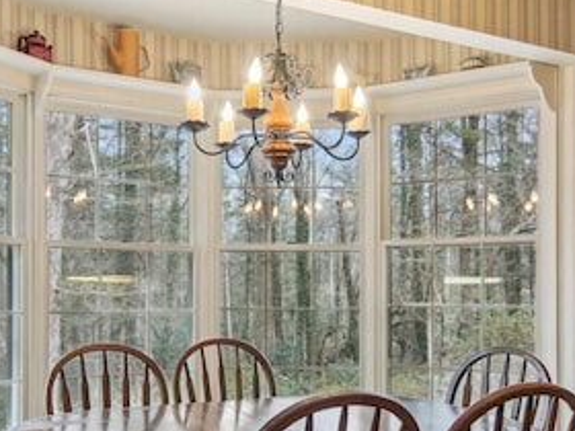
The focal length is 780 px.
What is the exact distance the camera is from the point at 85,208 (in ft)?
12.2

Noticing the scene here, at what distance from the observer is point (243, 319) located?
4.02 meters

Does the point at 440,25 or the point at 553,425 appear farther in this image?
the point at 440,25

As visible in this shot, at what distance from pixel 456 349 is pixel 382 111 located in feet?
4.15

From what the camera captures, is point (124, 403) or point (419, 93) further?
point (419, 93)

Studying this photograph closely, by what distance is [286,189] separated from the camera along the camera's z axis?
13.6 feet

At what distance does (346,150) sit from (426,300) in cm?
87

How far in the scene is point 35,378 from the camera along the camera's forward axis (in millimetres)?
3455

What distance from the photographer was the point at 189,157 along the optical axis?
13.2 ft

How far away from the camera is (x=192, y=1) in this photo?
3.51 m

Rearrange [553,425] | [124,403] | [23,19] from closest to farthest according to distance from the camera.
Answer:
1. [553,425]
2. [124,403]
3. [23,19]

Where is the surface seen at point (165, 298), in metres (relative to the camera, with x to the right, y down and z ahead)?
(-0.61, 0.42, 3.89)

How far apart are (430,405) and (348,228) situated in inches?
59.1

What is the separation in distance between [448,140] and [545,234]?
68 centimetres

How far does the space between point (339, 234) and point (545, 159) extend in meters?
1.09

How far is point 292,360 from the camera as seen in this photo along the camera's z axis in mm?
4032

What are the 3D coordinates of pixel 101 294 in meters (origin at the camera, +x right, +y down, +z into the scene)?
(-0.90, 0.38, 3.72)

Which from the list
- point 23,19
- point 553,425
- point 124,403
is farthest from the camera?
point 23,19

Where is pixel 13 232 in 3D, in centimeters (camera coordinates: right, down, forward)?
(-123, 8, 349)

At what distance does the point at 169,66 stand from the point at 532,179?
6.12ft

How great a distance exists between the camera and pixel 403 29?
3074mm

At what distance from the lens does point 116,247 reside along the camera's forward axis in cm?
376

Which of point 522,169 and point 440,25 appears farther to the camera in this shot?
point 522,169
